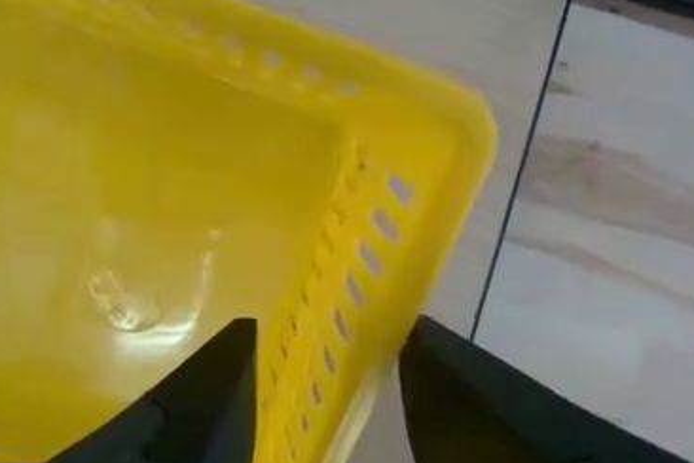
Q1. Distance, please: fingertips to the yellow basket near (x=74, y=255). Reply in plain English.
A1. The yellow basket near (x=74, y=255) is located 11.2 centimeters from the end effector's fingertips.

